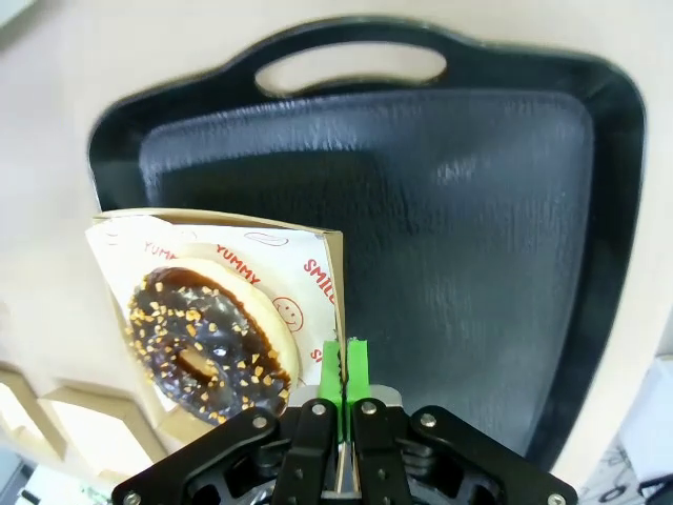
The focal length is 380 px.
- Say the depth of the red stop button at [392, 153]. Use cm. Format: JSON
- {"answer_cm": null}
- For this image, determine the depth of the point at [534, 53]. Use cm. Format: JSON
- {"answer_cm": 13.0}
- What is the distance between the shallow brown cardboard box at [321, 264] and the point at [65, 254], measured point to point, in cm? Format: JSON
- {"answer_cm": 21.2}
